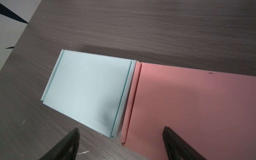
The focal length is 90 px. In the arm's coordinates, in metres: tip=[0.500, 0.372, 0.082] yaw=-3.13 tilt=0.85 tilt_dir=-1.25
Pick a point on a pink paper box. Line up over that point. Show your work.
Pink paper box: pixel (186, 103)
Spot straight below the gripper: (125, 129)
Error right in the picture ≈ 0.070 m
Error up in the picture ≈ 0.026 m
Picture right, in the arm's axes = (cos(yaw), sin(yaw)) = (cos(-3.13), sin(-3.13)) = (-1.000, -0.012)
Picture up, in the arm's axes = (-sin(yaw), cos(yaw)) = (0.012, -1.000)
Move = error right × picture right + error up × picture up = 0.070 × (-1.000, -0.012) + 0.026 × (0.012, -1.000) = (-0.070, -0.027) m
Target = tip + move = (0.500, 0.372) + (-0.070, -0.027) = (0.430, 0.345) m
Length of the move = √((-0.070)² + (-0.027)²) = 0.075 m
Lined up before the move (within 0.02 m)? 0.075 ≥ 0.02, so no
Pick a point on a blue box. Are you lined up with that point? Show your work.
Blue box: pixel (88, 85)
Spot straight below the gripper: (125, 129)
Error right in the picture ≈ -0.057 m
Error up in the picture ≈ 0.057 m
Picture right, in the arm's axes = (cos(yaw), sin(yaw)) = (cos(-3.13), sin(-3.13)) = (-1.000, -0.012)
Picture up, in the arm's axes = (-sin(yaw), cos(yaw)) = (0.012, -1.000)
Move = error right × picture right + error up × picture up = -0.057 × (-1.000, -0.012) + 0.057 × (0.012, -1.000) = (0.058, -0.056) m
Target = tip + move = (0.500, 0.372) + (0.058, -0.056) = (0.558, 0.316) m
Length of the move = √(0.058² + (-0.056)²) = 0.081 m
Lined up (within 0.02 m)? 0.081 ≥ 0.02, so no
